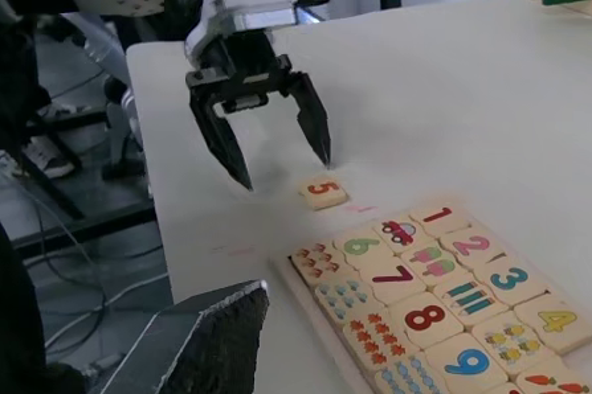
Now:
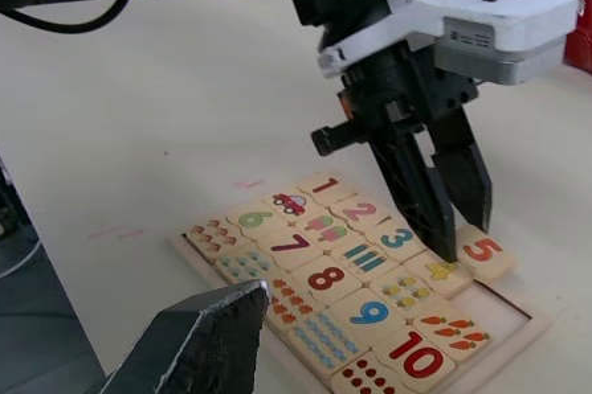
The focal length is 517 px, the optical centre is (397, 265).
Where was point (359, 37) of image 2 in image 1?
moved
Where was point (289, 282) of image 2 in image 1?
[385, 317]
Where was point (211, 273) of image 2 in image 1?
[309, 299]
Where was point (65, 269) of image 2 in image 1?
[178, 282]
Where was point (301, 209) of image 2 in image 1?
[409, 239]
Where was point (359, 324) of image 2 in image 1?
[454, 374]
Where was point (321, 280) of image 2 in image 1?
[419, 319]
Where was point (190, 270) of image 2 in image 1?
[289, 294]
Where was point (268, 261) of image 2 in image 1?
[367, 292]
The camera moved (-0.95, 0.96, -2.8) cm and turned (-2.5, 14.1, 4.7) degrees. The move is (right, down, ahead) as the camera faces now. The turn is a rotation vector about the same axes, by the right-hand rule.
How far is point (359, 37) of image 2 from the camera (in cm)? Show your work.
In image 1: it moved, so can't triangulate
Depth ~ 21.6 cm
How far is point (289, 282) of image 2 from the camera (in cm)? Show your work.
In image 1: (385, 317)
Lens distortion: small
With the camera's turn undone = (385, 317) rotated by (2.5, -14.1, -4.7) degrees = (258, 302)
Disparity in x = 258 - 289 = -31 px
Pixels from centre = 258 - 397 = -139 px
Depth = (focal length * move right - pixels from centre * move ahead) / disparity = (517 * (-0.95) - (-139) * (-2.8)) / (-31) = (-491.15 - 389.2) / (-31) = -880.35 / (-31) = 28.4 cm
